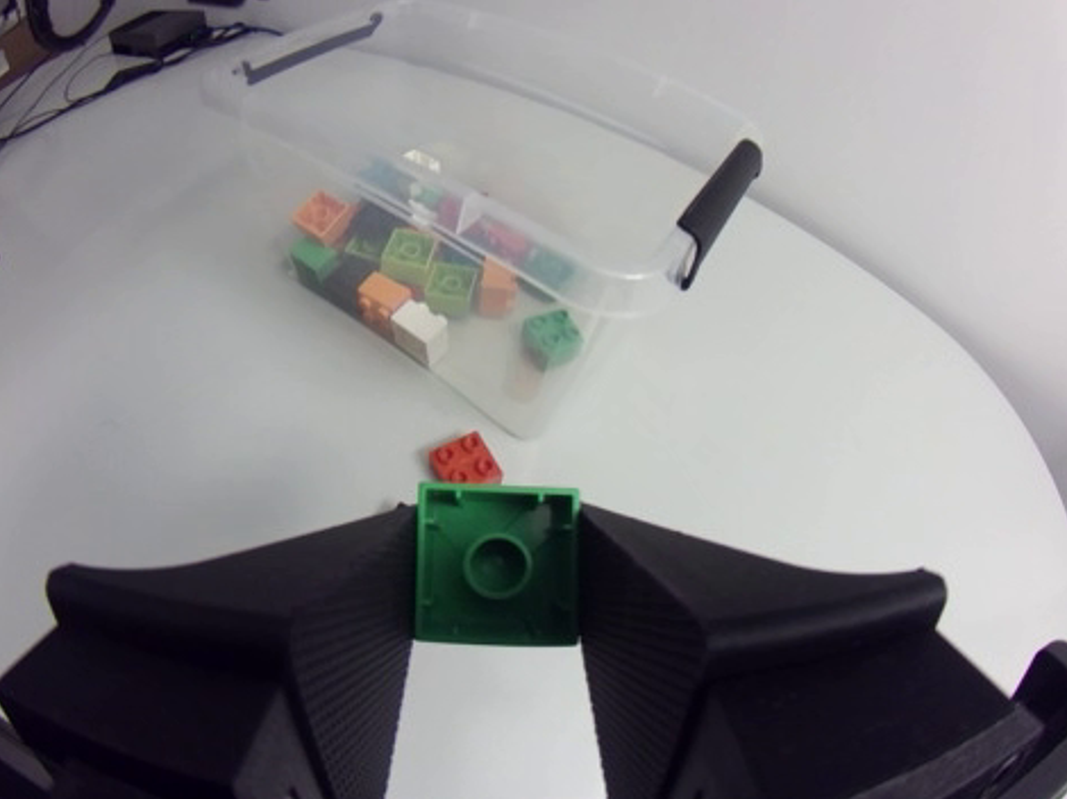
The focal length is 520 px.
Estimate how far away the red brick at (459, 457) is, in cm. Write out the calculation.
Physical span ≈ 3.9 cm
Edge pixels: (425, 457), (493, 457)
Span in pixels = 493 - 425 = 68 px
Depth = focal length · physical span / span in pixels = 520 · 3.9 / 68 = 29.8 cm
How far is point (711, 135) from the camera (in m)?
0.259
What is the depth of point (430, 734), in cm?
22.1
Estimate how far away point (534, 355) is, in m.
0.240
